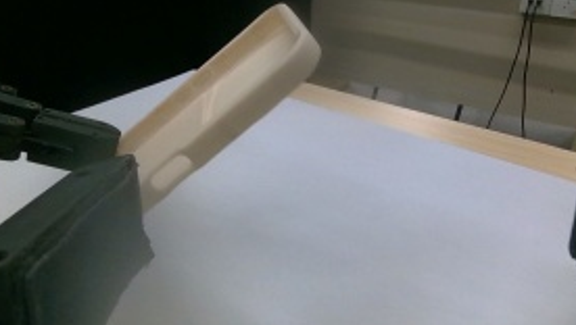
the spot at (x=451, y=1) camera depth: 1426 millimeters
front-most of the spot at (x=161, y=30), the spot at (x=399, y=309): the spot at (x=399, y=309)
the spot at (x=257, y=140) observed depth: 478 millimeters
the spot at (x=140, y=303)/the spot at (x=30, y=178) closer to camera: the spot at (x=140, y=303)
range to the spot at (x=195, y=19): 1628 millimeters
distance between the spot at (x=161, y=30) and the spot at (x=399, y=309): 1499 millimeters
